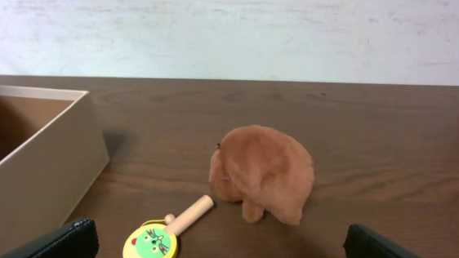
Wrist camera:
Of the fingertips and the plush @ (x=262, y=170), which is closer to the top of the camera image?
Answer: The plush @ (x=262, y=170) is closer to the top edge than the fingertips.
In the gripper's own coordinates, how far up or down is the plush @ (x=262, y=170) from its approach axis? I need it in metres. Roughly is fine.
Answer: It's 0.05 m down.
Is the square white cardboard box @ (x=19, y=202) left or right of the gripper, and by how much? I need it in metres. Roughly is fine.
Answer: 0.17 m to the left.
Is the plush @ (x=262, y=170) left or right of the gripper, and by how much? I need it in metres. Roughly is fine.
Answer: 0.04 m to the right.
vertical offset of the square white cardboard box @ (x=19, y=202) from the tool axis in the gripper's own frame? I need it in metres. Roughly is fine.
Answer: It's 0.06 m down in the gripper's frame.
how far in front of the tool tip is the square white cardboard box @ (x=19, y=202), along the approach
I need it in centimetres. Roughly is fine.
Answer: Around 11 cm to go.
